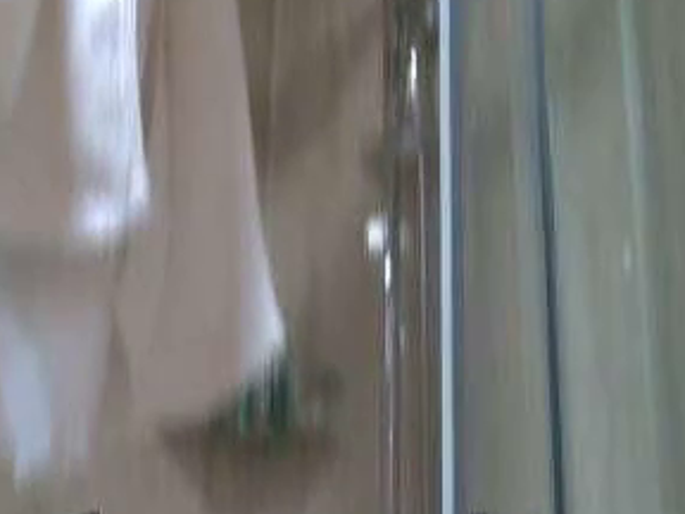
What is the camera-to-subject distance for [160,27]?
1.347 ft

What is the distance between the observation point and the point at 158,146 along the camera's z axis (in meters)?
0.404

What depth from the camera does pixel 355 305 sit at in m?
1.090

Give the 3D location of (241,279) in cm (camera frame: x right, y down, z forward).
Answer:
(-6.0, 0.9, 44.5)

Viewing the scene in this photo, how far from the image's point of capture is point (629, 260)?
76.8 cm

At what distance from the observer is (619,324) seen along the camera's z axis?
0.794 meters

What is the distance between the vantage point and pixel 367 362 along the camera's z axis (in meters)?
1.067

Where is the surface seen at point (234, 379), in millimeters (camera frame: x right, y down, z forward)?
(-64, 53, 446)

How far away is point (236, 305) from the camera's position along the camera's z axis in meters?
0.442

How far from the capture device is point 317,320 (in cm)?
112.7

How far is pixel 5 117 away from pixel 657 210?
59.0cm

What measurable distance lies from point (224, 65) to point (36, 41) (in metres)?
0.122

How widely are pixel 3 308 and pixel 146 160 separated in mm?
99

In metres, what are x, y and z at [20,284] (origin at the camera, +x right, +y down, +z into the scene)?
(-0.169, 0.010, 0.387)

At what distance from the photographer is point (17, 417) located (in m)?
0.389
